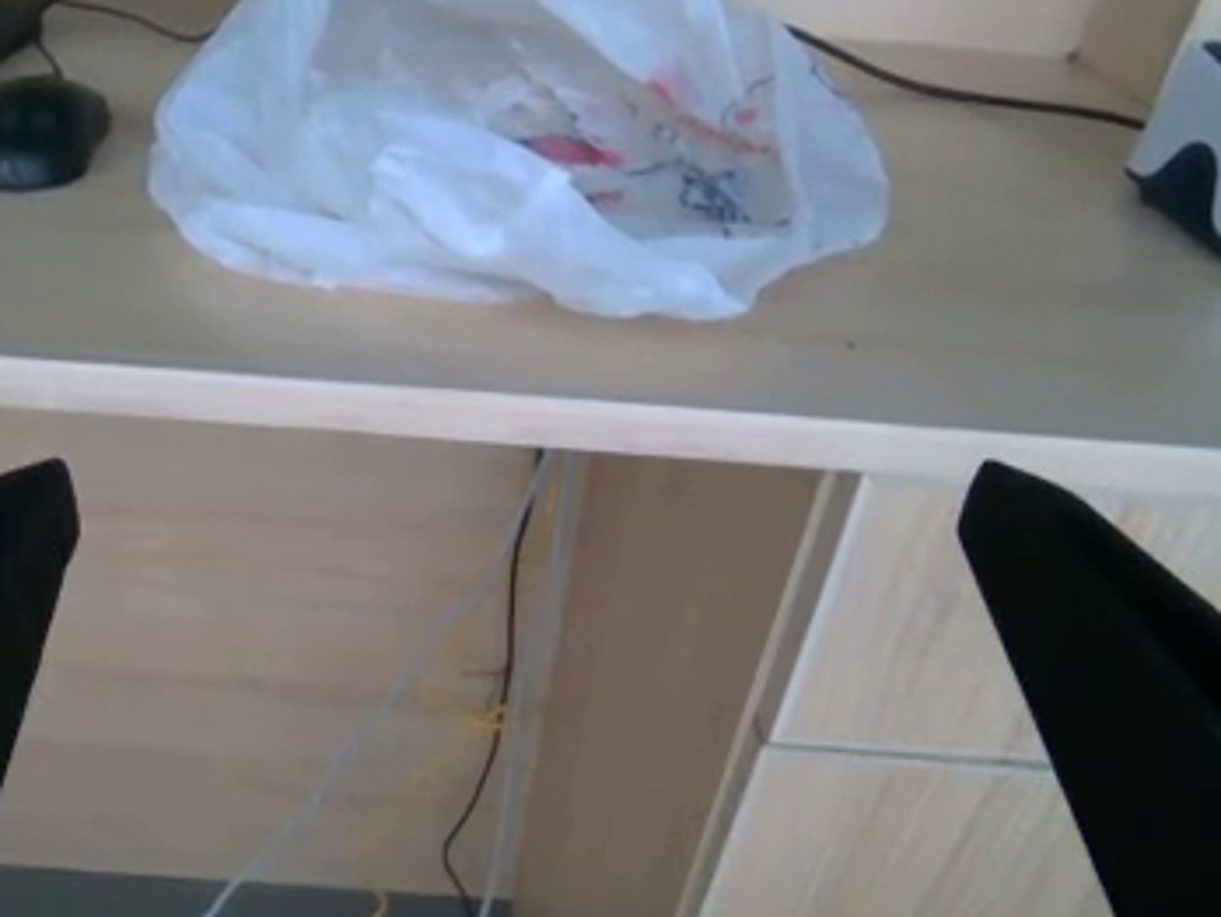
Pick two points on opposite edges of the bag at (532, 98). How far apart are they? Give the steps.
True span: about 29.3 cm
Edges: (176, 84), (854, 112)
Apparent span = sqrt((854 - 176)^2 + (112 - 84)^2) = 679 px
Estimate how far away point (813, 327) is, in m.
0.422
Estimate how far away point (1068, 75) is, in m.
0.734
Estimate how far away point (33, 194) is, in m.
0.469
